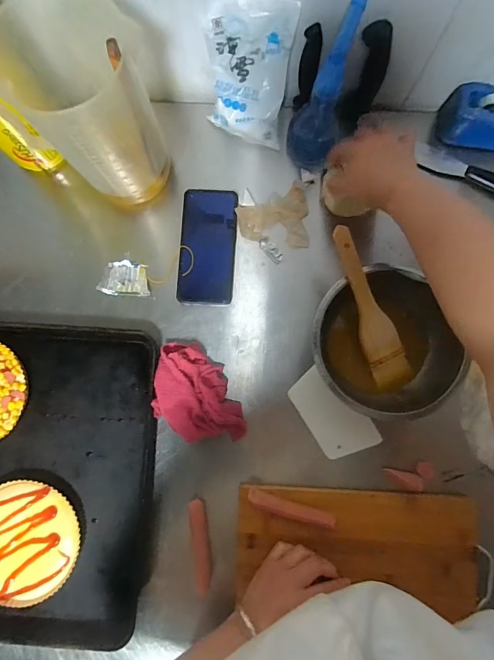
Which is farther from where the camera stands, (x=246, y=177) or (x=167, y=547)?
(x=246, y=177)

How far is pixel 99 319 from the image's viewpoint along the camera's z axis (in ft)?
1.740

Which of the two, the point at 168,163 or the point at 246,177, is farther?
the point at 246,177

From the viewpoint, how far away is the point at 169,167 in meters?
0.518

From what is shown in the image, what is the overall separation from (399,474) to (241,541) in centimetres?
22.3

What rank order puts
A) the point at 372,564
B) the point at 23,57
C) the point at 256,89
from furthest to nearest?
the point at 256,89, the point at 372,564, the point at 23,57

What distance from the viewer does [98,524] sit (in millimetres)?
488

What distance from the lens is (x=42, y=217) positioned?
71.6cm

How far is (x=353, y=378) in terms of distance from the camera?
0.476 meters

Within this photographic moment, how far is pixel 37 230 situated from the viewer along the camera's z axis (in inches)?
28.39

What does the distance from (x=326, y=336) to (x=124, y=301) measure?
291 millimetres

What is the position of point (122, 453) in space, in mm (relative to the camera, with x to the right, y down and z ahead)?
(-174, 173, 503)

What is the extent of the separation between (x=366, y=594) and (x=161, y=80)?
63.5 centimetres

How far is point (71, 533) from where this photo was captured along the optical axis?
0.455 metres

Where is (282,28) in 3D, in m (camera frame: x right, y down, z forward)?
(0.039, -0.337, 0.415)

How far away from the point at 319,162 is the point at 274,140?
0.071m

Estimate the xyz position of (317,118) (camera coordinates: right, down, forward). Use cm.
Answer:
(9.0, -26.8, 46.8)

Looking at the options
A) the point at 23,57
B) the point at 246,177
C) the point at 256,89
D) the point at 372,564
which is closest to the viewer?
the point at 23,57

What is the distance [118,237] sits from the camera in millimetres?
730

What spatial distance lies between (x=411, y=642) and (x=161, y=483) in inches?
13.73

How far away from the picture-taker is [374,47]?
0.425 m

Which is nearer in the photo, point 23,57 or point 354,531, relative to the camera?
point 23,57

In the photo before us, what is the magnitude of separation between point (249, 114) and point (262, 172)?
15.6 centimetres
